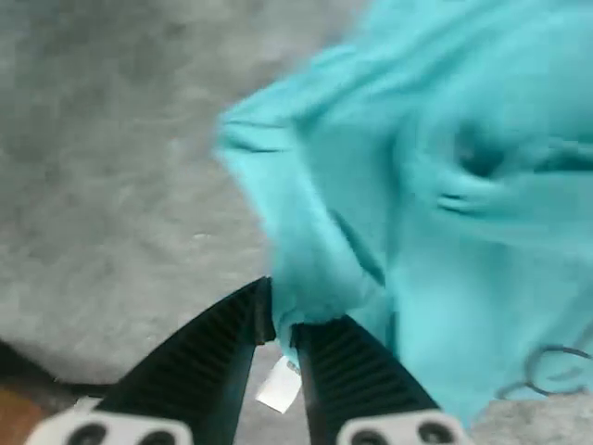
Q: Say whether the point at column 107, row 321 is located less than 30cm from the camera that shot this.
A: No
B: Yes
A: B
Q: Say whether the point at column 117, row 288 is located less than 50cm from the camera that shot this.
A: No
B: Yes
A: B
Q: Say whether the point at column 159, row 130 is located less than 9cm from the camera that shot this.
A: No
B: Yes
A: A
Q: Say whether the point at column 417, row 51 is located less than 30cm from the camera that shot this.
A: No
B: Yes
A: B
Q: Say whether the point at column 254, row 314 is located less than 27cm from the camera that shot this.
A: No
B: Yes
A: B
